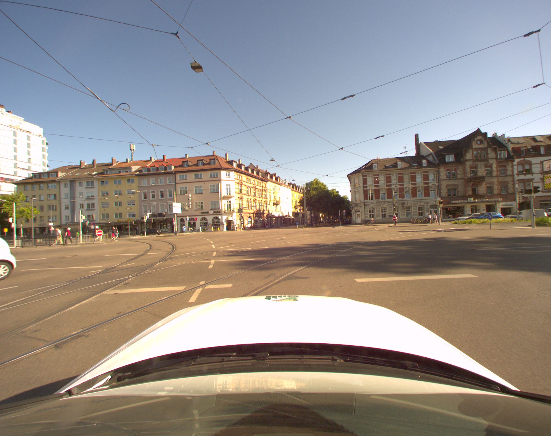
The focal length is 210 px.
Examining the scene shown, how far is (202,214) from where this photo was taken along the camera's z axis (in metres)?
48.1

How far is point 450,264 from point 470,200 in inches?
1850

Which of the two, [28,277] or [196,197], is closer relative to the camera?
[28,277]

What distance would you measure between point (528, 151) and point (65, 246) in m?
74.7

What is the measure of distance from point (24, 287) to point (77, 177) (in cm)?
6436

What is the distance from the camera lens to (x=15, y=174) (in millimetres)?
71422

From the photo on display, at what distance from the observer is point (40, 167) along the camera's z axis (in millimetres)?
78433

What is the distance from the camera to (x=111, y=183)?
1999 inches

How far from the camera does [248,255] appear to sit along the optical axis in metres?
8.91

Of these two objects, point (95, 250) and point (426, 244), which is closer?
point (426, 244)

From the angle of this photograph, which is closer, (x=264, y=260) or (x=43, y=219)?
(x=264, y=260)

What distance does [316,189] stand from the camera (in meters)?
59.0

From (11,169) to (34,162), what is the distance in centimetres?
731

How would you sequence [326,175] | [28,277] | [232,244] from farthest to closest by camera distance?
[326,175] > [232,244] > [28,277]

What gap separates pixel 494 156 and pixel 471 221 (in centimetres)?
2799

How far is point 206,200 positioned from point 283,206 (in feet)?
112

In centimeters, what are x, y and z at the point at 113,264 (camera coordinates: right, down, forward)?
(-687, 193, 853)

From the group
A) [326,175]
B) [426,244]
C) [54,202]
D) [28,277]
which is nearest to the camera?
[28,277]

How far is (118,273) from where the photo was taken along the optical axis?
6849 mm

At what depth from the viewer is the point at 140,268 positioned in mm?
7359

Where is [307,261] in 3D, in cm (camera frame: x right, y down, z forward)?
(101, 155, 728)

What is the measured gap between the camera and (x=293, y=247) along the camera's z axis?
1116 cm

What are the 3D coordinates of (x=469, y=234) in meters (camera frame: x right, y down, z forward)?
(12.59, 1.13, 13.63)
